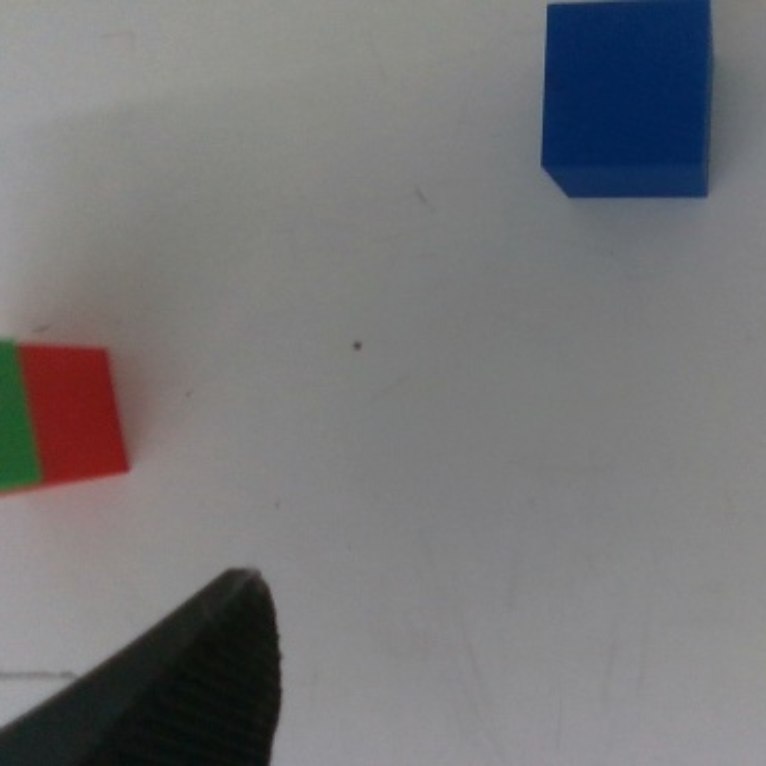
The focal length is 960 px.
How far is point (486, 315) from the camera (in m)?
0.352
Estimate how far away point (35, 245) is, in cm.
39.4
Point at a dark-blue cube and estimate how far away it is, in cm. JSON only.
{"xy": [628, 50], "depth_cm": 28.7}
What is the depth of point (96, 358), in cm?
37.3
